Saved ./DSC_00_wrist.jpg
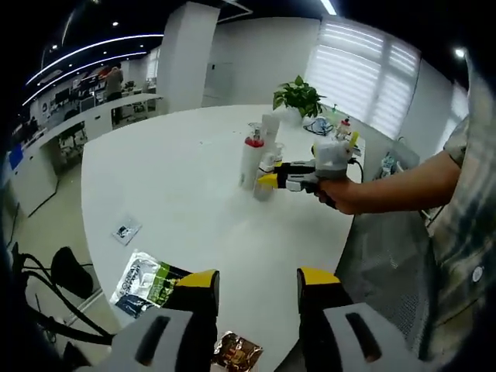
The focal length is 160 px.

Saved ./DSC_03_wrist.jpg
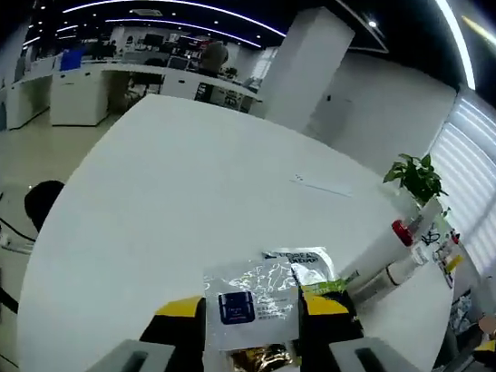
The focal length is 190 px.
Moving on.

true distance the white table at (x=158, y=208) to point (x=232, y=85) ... 267 cm
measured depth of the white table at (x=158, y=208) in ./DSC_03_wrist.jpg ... 23 cm
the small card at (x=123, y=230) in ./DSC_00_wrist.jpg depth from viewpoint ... 25 cm
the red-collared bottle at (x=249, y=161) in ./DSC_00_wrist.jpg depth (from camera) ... 37 cm
